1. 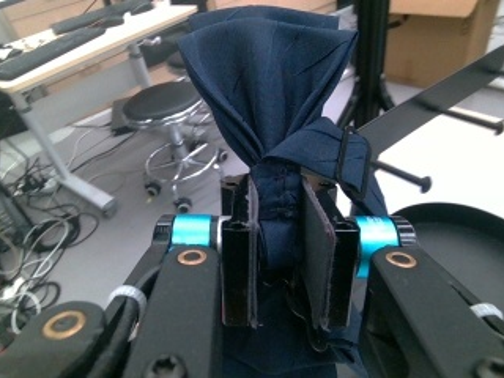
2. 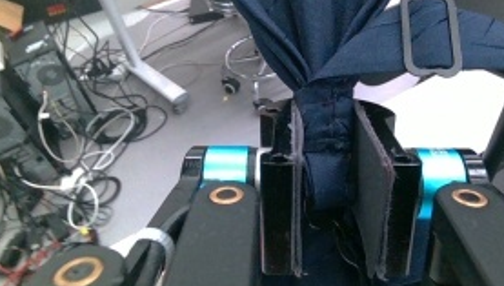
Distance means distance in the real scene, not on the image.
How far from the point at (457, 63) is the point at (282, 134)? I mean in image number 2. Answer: 0.04 m
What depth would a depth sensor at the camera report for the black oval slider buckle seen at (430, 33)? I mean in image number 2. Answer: 0.08 m
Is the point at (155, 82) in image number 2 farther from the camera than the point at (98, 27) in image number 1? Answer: yep
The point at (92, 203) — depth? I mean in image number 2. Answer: 1.27 m
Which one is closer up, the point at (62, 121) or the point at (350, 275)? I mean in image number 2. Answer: the point at (350, 275)
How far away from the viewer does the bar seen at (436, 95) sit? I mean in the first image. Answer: 0.21 m
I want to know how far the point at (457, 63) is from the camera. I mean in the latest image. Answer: 0.07 m
